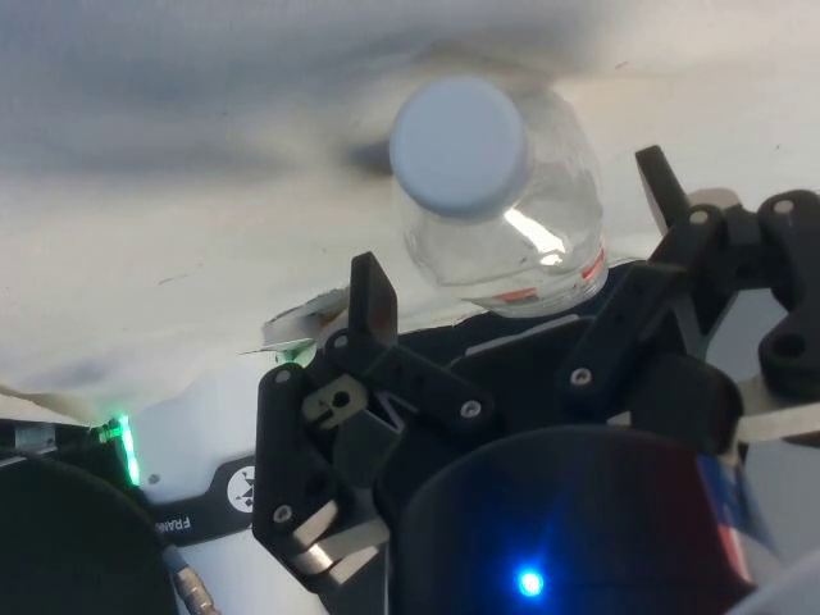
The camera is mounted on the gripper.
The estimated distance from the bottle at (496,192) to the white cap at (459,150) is 13 mm.
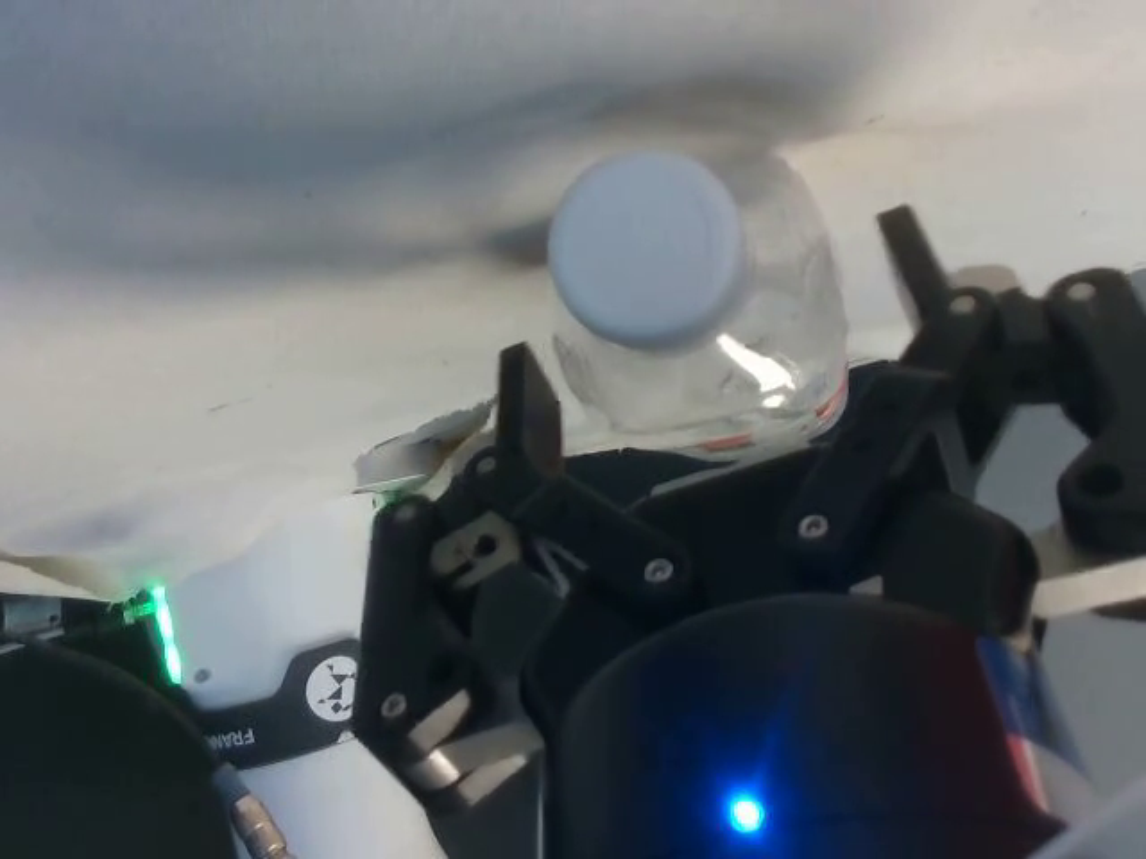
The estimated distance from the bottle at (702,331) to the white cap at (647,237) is 18 mm.
